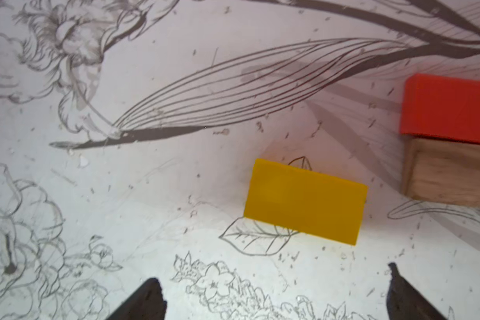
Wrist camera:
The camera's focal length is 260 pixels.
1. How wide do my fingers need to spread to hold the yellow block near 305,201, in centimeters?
3.0 cm
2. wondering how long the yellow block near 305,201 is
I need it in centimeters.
6.0 cm
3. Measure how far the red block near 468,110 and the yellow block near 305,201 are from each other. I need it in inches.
3.7 in
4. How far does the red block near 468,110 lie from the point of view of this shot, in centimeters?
13.4 cm
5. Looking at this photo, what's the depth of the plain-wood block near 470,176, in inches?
5.2 in
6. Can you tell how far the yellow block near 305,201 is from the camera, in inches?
5.4 in
